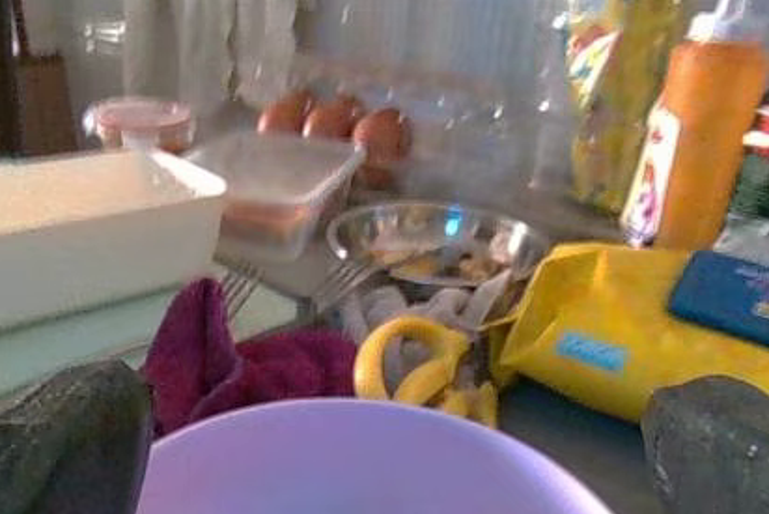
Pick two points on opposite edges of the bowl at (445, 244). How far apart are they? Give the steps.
Real span ≈ 13.8 cm
Opposite edges: (329, 244), (549, 244)
Span in the image = 549 − 329 = 220 px
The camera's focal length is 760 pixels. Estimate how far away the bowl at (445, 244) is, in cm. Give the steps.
Depth = focal length × real span / span in the image = 760 × 13.8 / 220 = 47.7 cm
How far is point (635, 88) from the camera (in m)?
0.553
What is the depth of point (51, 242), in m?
0.345
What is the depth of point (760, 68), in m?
0.404
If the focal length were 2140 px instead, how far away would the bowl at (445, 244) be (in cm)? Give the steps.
Depth = focal length × real span / span in the image = 2140 × 13.8 / 220 = 134.2 cm
